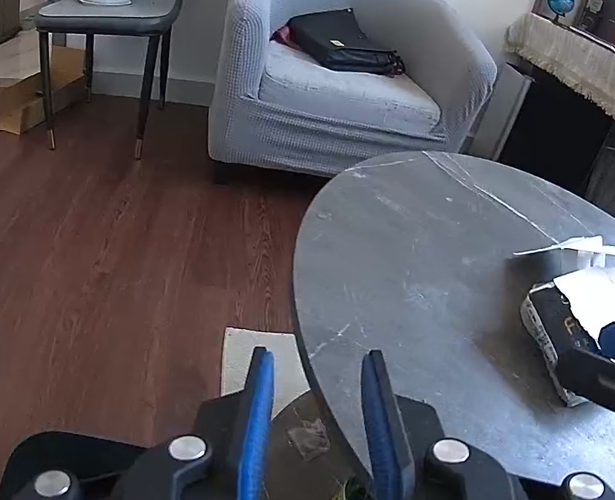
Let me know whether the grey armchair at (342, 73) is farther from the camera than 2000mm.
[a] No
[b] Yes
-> [a]
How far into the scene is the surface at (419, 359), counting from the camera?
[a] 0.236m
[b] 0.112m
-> [a]
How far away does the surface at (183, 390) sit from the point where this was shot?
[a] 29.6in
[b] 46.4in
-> [a]
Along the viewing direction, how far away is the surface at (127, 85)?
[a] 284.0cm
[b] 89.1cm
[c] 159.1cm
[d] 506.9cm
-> [c]
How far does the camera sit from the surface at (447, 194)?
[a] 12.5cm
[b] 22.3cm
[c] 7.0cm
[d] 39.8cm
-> [d]
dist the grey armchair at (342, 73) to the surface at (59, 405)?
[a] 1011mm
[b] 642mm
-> [a]
